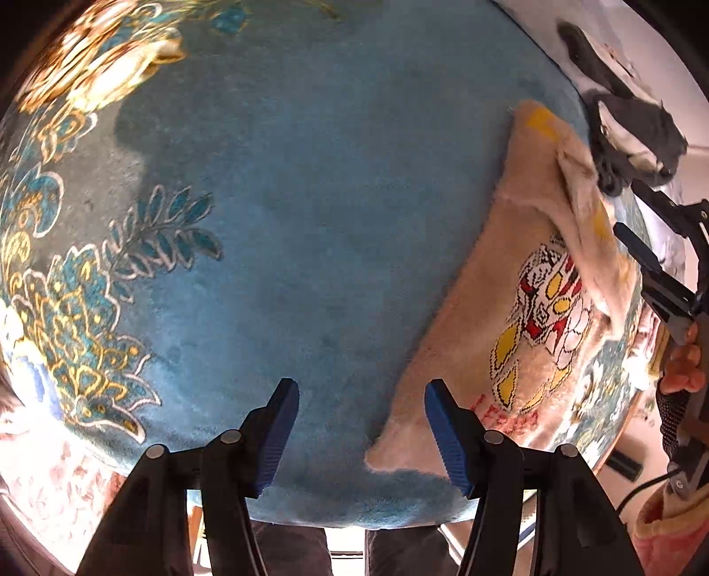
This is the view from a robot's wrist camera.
| farther from lens, the surface at (x=443, y=232) or the surface at (x=310, y=101) | surface at (x=443, y=232) |
| range the surface at (x=379, y=492) to the surface at (x=168, y=367) (cm) | 25.0 |
| the surface at (x=310, y=110) camera depth (cm) | 15.8 |
| farthest of the surface at (x=168, y=367) and the surface at (x=379, y=492) | surface at (x=379, y=492) |
